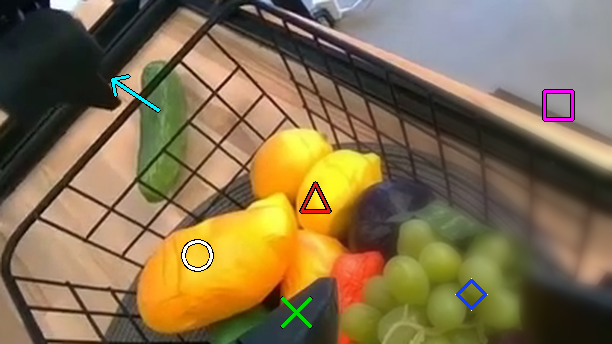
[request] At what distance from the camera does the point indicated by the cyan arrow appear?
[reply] ~604 millimetres
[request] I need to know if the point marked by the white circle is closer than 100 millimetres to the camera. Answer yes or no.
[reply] No
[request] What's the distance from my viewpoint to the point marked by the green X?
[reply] ~84 millimetres
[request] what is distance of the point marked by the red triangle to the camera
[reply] ~325 millimetres
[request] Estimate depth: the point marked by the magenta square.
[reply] ~1259 millimetres
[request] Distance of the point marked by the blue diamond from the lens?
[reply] ~203 millimetres
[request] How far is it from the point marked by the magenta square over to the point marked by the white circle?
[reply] ~1236 millimetres
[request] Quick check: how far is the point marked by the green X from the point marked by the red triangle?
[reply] ~241 millimetres
